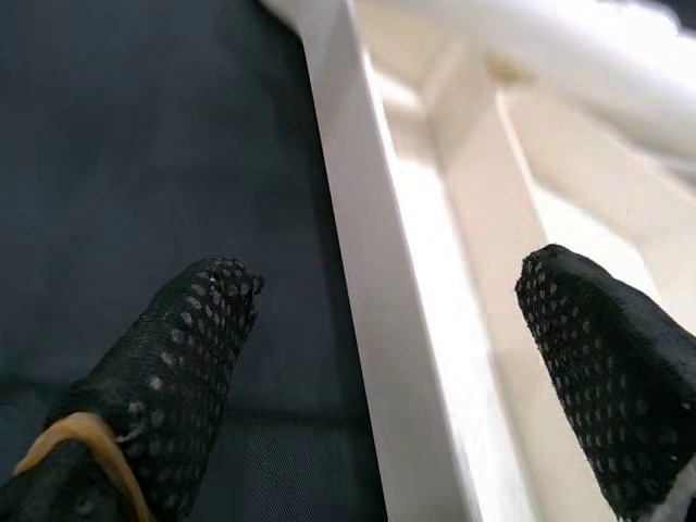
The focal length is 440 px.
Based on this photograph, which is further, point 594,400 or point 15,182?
point 15,182

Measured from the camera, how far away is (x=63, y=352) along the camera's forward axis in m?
0.113

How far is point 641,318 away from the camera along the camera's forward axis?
65 millimetres

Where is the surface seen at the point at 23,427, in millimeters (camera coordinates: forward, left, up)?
(102, 77, -40)

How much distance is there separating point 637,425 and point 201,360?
6.4cm

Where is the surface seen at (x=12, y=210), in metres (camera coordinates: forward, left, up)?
(0.125, 0.097, 0.013)

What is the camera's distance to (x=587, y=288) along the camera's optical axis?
7.4cm

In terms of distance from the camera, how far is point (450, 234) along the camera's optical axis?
0.613 feet

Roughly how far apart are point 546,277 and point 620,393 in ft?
0.080

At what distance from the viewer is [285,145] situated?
18.8 cm

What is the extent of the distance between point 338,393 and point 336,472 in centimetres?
2.3

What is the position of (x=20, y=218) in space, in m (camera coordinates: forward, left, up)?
(0.125, 0.095, 0.011)

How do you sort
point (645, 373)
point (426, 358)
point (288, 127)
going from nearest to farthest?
point (645, 373)
point (426, 358)
point (288, 127)

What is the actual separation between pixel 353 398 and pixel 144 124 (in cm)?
12.4

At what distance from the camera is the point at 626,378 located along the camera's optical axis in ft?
0.206

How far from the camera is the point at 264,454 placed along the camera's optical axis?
12.5 centimetres

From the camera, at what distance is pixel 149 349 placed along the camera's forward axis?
6.2cm

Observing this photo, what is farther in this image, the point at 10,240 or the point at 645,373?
the point at 10,240

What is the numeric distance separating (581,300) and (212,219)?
0.396 ft

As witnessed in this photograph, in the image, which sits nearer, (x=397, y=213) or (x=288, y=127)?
(x=397, y=213)

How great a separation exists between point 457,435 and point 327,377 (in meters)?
0.058

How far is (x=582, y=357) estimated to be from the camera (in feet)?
0.240

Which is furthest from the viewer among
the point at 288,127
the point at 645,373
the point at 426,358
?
the point at 288,127
